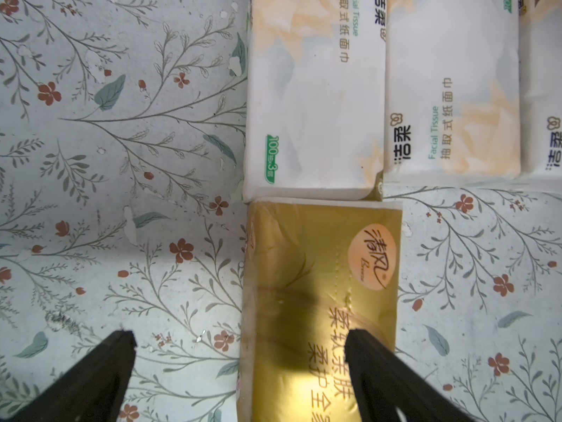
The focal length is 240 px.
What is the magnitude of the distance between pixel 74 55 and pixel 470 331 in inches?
15.55

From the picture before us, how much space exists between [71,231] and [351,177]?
212 millimetres

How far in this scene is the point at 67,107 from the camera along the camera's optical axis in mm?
167

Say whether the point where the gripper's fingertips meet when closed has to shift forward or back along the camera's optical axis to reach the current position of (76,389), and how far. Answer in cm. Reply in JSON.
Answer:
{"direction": "back", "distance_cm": 4.0}

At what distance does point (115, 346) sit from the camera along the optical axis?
72 mm

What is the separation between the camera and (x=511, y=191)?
9.35 inches

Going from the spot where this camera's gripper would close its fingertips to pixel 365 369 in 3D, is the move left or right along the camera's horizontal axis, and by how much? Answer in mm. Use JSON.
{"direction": "right", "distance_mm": 44}

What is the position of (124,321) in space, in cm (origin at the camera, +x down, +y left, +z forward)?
(8.4, 12.6, 17.4)

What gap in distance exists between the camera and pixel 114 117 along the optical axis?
17.4 centimetres

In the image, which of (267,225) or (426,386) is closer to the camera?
(426,386)

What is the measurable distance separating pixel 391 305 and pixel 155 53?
0.239 metres

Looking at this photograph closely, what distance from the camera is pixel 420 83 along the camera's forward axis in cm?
16.0

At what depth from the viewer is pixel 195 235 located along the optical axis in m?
0.186

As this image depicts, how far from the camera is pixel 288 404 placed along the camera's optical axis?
115mm

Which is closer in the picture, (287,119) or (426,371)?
(287,119)

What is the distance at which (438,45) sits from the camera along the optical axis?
163 millimetres

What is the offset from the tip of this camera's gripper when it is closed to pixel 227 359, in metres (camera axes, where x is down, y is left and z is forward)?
(0.064, 0.030, 0.094)

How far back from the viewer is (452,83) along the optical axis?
16.2 cm

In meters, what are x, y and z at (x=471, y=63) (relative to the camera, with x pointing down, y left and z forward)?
(-0.085, -0.116, 0.165)

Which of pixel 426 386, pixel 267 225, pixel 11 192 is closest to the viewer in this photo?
pixel 426 386

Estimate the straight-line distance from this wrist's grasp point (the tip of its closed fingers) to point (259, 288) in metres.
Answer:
0.027

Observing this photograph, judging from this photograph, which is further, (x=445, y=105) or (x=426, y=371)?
(x=426, y=371)

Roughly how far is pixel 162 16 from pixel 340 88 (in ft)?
0.530

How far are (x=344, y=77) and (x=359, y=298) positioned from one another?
0.118 m

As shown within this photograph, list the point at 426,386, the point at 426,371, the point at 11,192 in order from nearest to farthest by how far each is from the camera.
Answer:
the point at 426,386, the point at 11,192, the point at 426,371

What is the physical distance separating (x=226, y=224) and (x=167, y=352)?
0.108 m

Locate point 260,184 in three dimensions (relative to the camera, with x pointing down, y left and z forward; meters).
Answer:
(-0.014, 0.013, 0.137)
